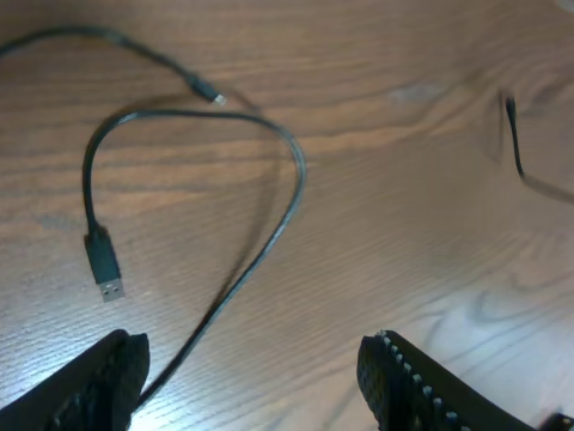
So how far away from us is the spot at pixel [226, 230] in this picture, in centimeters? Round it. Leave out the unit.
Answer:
28
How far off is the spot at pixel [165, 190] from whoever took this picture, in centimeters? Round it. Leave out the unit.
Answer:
26
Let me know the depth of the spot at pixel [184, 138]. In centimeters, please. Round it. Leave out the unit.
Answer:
26
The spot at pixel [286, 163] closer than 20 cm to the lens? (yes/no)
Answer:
no
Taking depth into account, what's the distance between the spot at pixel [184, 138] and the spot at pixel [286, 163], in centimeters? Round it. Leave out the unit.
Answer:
8
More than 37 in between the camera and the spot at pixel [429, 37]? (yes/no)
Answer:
no
